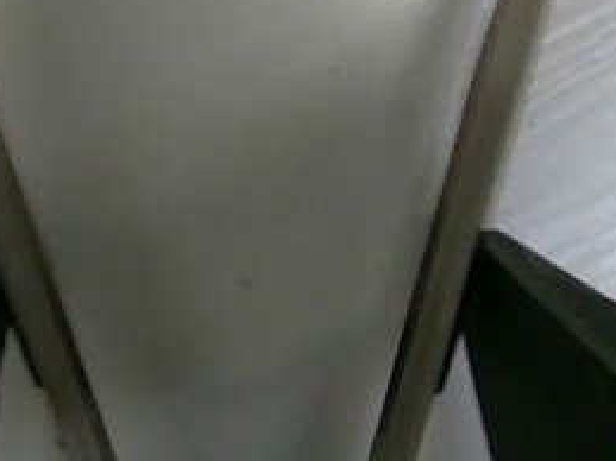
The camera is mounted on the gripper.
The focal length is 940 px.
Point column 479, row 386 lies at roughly 145 millimetres from the camera.
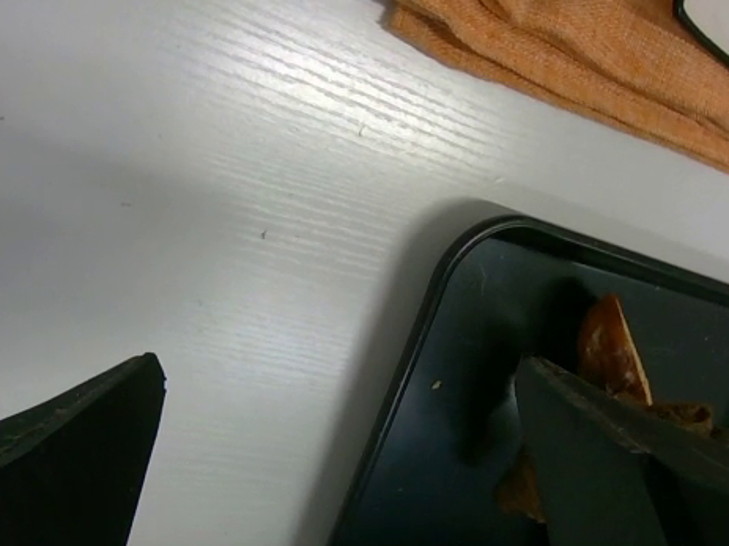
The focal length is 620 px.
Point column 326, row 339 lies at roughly 285 millimetres from the camera.
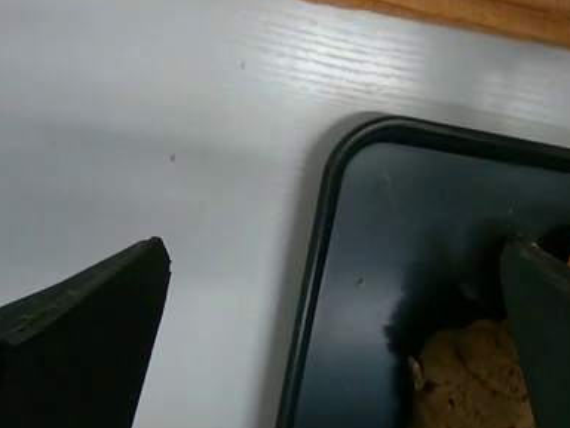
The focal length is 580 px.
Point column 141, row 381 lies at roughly 141 millimetres from the camera.
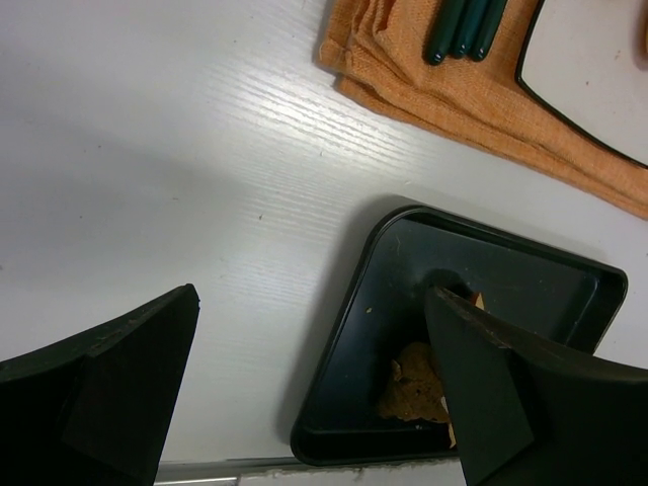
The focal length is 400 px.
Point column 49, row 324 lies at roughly 238 millimetres from the camera.
